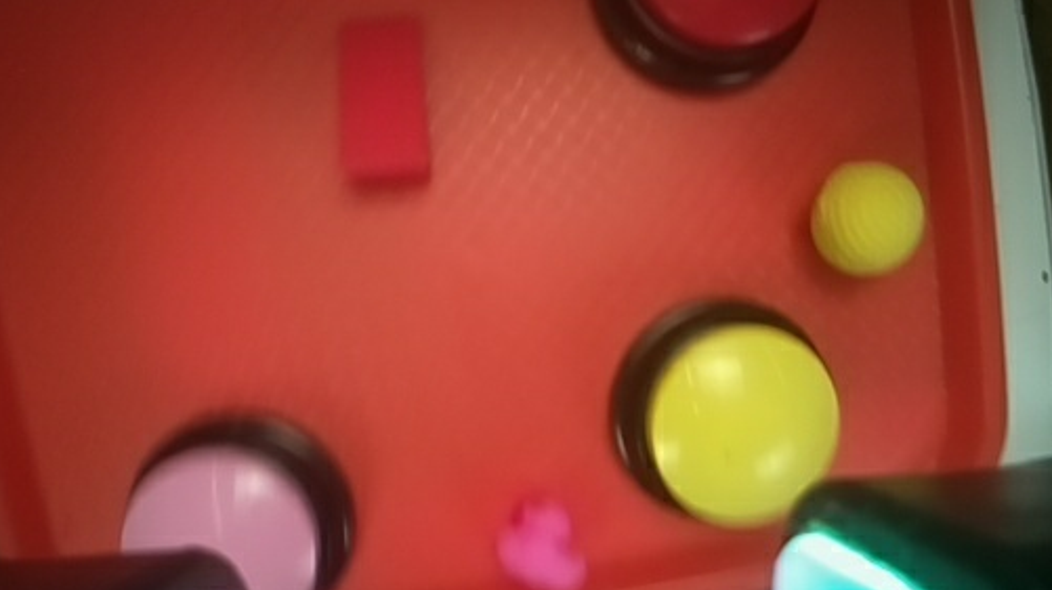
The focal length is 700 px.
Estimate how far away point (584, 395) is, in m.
0.266
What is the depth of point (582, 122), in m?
0.255
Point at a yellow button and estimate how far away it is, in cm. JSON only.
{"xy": [742, 416], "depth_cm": 23.5}
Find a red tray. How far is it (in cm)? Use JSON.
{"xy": [154, 248], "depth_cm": 25.3}
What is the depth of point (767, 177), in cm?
26.0
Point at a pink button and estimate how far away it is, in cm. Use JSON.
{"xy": [223, 500], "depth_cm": 22.9}
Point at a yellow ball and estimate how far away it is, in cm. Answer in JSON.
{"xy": [868, 219], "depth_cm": 23.3}
